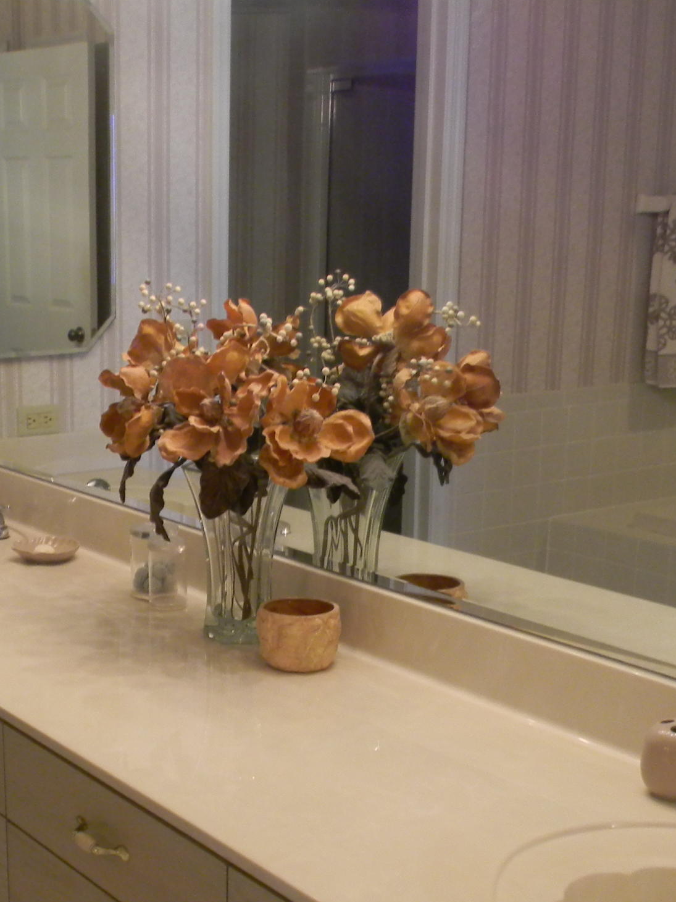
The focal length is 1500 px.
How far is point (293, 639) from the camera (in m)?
2.104
